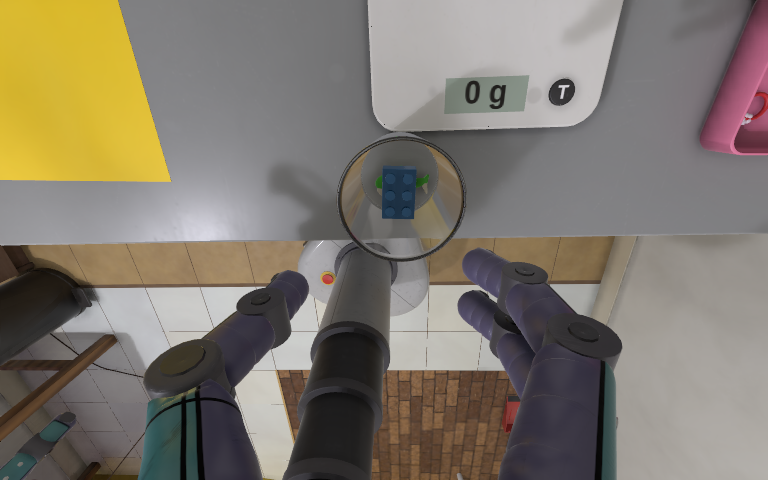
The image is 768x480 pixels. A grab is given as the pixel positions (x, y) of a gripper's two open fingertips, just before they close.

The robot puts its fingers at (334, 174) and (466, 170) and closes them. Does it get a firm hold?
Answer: Yes

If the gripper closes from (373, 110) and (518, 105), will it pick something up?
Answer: No

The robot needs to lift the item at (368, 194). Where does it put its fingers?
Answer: [[347, 180], [452, 172]]

